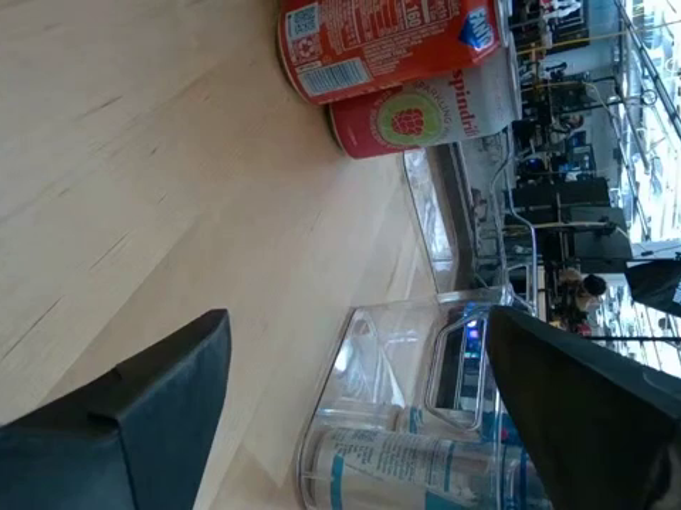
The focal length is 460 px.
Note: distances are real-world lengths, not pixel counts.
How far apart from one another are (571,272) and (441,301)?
335.5cm

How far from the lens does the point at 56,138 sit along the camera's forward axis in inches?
5.55

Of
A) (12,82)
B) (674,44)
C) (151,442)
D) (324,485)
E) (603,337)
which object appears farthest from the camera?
(674,44)

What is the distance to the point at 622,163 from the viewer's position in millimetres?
4153

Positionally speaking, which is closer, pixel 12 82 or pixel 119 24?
pixel 12 82

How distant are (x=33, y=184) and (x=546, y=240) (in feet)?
12.102

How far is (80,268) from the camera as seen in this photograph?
0.478 ft

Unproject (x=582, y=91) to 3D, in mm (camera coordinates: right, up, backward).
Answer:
(2109, 1434, -4126)

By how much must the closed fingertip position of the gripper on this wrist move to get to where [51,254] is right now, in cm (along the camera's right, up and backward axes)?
(-9.3, 1.8, -2.7)

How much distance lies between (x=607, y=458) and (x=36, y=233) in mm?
151

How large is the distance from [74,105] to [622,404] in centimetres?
16.8

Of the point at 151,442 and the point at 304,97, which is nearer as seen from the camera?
the point at 151,442

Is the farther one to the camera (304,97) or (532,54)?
(532,54)

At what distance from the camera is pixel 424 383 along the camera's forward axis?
28.1 centimetres

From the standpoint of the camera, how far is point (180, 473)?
7.6cm

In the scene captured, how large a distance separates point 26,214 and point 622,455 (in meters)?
0.154

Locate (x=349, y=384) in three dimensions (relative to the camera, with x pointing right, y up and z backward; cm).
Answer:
(0.6, -8.8, -31.5)

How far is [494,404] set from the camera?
0.796 feet

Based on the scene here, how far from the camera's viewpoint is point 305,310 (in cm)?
27.7

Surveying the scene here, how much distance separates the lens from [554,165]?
4.189 m

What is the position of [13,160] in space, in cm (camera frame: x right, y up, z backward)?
(-9.6, 2.8, -12.8)

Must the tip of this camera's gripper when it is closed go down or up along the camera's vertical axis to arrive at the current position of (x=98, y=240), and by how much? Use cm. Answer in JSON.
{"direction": "up", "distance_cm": 2.3}

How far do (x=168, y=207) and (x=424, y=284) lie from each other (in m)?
0.381

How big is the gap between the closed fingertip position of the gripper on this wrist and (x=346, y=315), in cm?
22.2

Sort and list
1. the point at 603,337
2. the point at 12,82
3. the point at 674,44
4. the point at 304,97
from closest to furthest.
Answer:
the point at 12,82, the point at 304,97, the point at 603,337, the point at 674,44

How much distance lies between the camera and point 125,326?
6.31 inches

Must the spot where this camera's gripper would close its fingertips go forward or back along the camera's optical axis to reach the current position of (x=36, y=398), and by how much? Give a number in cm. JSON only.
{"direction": "forward", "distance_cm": 2.0}
